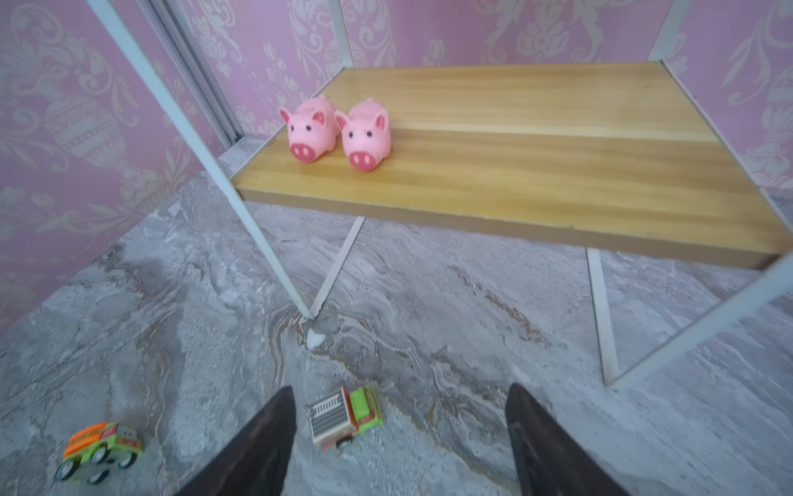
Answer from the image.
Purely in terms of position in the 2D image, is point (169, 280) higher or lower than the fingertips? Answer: higher
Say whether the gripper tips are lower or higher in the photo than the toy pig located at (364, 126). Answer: lower
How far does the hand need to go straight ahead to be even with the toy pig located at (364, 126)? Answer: ~0.11 meters
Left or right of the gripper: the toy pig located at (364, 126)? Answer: left
